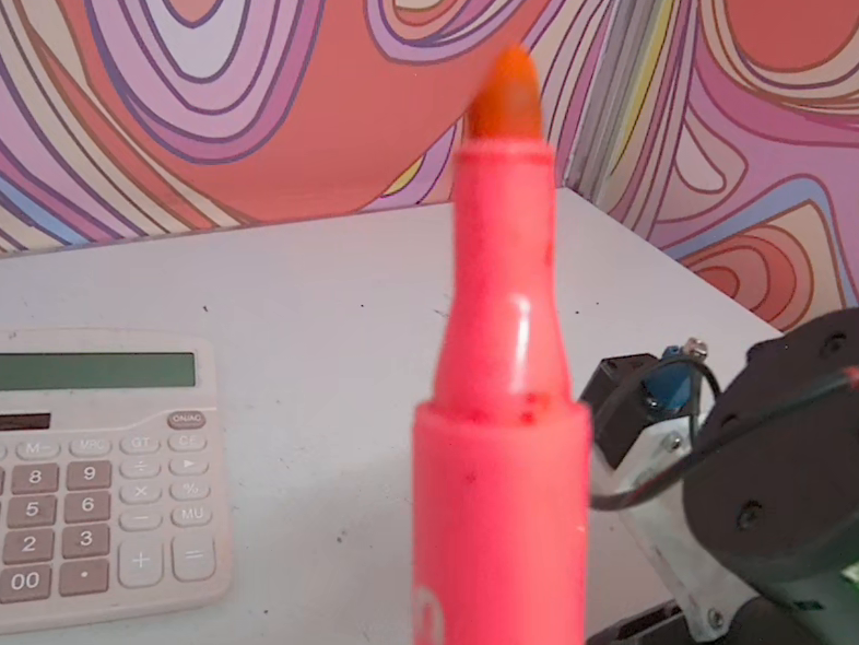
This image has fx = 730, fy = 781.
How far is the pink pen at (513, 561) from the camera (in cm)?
6.0
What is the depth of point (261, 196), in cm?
62.8
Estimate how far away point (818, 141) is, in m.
0.683
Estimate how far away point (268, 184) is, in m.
0.627
